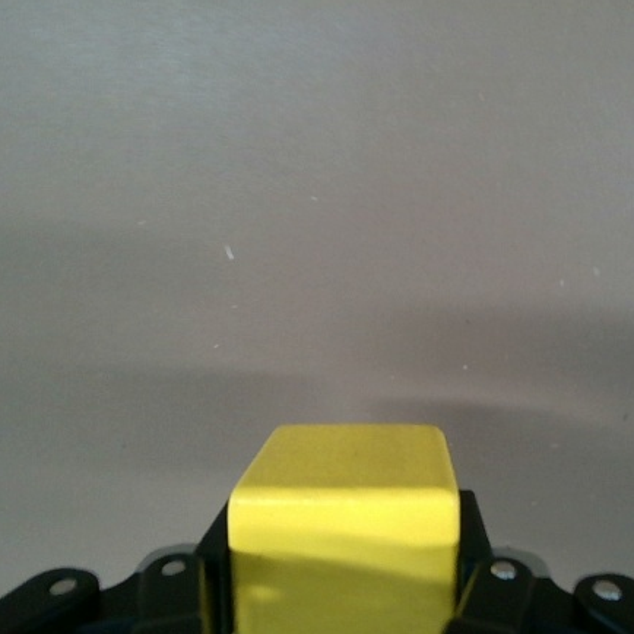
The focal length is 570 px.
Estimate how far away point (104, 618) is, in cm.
10.8
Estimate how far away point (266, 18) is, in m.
0.219
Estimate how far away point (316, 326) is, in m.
0.245
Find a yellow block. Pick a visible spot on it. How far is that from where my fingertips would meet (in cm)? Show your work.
Where the fingertips would meet: pixel (357, 520), depth ≈ 16.4 cm
Yellow block: pixel (344, 510), depth ≈ 12.0 cm
Forward = object depth - fingertip depth = 12.0 - 16.4 = -4.4 cm
Right of the fingertips ≈ 0.0 cm
Down from the fingertips ≈ -1.8 cm
Distance = √(forward² + right² + down²) = √((-4.4)² + 0.0² + (-1.8)²) = 4.8 cm
